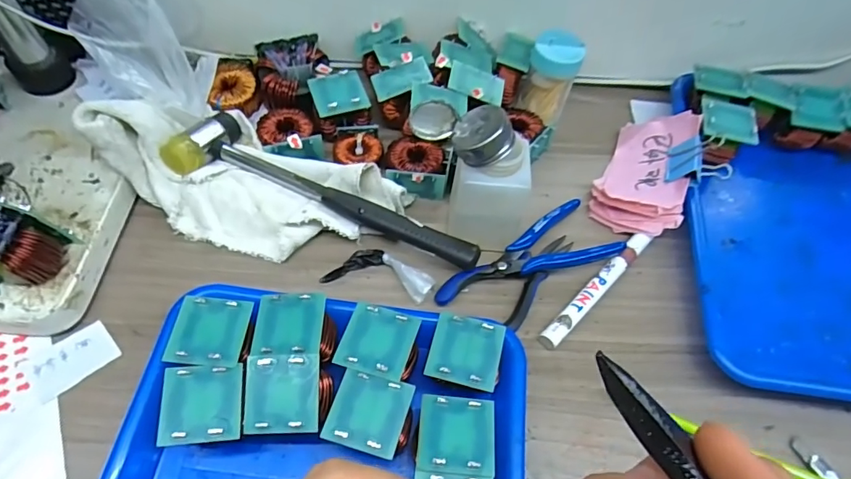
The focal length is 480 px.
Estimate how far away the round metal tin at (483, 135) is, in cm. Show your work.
Edge pixels: (450, 138), (515, 138)
True size across the line of sight ~ 4.5 cm
Size in pixels = 515 - 450 = 65 px
Depth = focal length * true size / size in pixels = 480 * 4.5 / 65 = 33.2 cm
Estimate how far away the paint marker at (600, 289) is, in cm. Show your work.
Edge pixels: (646, 235), (543, 345)
True size across the line of sight ~ 12.2 cm
Size in pixels = sqrt((646 - 543)**2 + (345 - 235)**2) = 151 px
Depth = focal length * true size / size in pixels = 480 * 12.2 / 151 = 38.8 cm
